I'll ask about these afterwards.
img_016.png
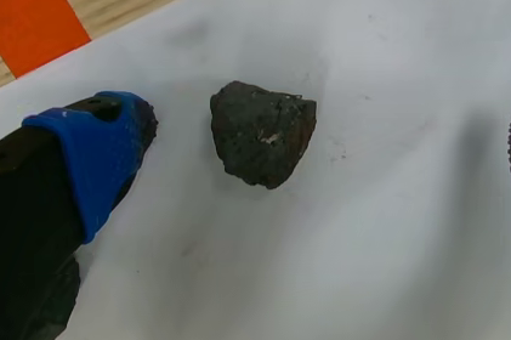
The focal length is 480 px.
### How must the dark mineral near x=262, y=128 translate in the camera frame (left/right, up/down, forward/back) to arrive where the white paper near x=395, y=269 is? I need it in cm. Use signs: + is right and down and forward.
4.1, 4.6, 4.2

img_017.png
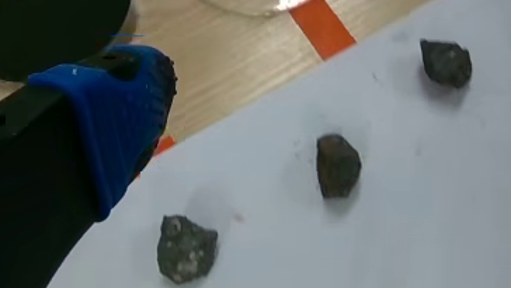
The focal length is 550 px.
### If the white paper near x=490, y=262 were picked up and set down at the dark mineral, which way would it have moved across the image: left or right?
left

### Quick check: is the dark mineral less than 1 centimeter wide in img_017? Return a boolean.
False

